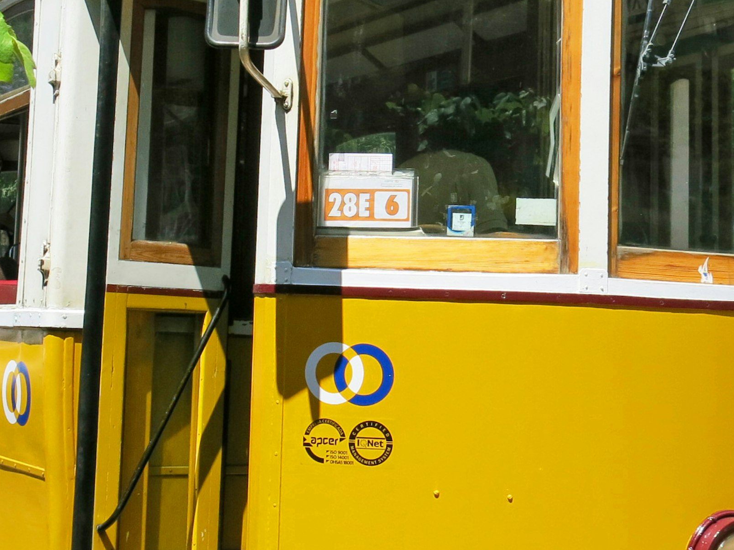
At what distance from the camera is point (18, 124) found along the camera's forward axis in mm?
5017

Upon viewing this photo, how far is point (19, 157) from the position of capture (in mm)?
5025

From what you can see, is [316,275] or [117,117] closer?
[316,275]

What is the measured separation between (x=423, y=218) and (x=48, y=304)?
4.67 feet

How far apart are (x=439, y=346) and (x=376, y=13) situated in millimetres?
907

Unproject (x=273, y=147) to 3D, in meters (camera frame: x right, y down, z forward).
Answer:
(-0.25, -0.34, 3.76)

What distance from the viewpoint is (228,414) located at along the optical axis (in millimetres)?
4741

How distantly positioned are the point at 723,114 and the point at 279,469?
1.55 metres

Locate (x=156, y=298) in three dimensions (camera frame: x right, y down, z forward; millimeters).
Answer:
(-684, 77, 4597)

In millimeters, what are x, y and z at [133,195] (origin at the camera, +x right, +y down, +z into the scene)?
(-761, -260, 4597)

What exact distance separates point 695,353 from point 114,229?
189cm

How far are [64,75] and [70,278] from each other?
26.2 inches

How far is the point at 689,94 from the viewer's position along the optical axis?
3.88m

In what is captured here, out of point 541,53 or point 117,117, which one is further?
point 117,117

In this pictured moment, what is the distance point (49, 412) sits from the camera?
4.43 metres

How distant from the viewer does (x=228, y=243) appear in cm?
476

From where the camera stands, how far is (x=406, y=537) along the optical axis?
357 cm

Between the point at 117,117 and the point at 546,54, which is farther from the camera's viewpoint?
the point at 117,117

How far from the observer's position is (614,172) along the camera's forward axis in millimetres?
3707

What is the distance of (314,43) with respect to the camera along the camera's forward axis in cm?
374

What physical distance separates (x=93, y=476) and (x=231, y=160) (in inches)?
44.4
